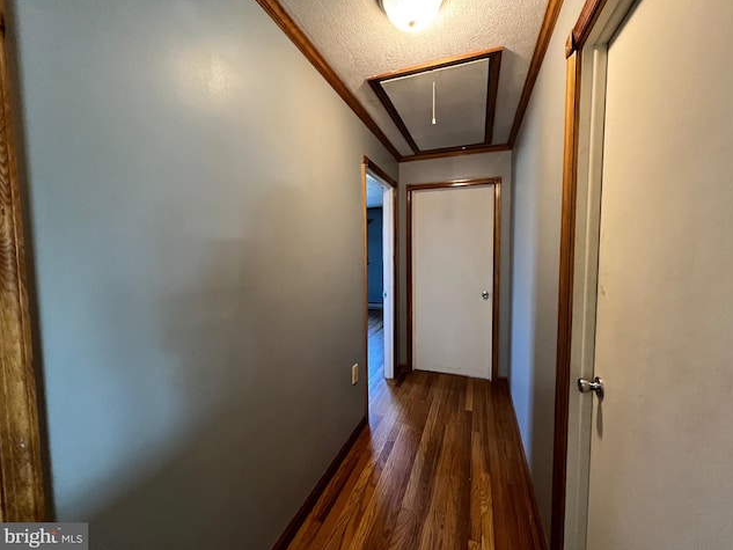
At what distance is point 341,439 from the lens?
6.05ft

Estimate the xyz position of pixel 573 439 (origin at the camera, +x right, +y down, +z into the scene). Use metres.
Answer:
(0.72, 0.57, 1.01)

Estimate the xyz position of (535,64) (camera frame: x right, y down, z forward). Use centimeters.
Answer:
(87, -108, 148)

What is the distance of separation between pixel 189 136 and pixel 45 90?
0.31 meters

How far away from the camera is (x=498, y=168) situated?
2753 mm

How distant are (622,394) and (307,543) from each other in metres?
1.43

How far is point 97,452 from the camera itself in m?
0.67

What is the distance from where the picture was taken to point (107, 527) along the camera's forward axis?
0.69m

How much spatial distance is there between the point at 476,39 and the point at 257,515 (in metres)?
2.28

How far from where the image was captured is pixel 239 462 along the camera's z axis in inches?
41.6

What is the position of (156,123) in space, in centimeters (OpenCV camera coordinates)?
(-56, -41, 78)

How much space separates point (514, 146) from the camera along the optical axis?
2.52m

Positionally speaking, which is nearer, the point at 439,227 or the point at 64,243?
the point at 64,243

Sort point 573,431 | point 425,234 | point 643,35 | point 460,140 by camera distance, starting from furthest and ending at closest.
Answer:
1. point 425,234
2. point 460,140
3. point 573,431
4. point 643,35

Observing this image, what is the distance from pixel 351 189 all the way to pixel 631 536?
75.0 inches

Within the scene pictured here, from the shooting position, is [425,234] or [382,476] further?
[425,234]

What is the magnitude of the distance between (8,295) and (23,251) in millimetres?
84

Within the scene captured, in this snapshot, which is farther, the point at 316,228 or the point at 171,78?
the point at 316,228

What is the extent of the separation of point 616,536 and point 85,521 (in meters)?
1.33

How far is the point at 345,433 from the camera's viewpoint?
1906mm

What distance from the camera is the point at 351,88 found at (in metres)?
1.78

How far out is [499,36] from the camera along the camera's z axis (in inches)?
52.7

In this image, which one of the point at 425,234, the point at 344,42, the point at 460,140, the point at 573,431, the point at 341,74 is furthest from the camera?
the point at 425,234
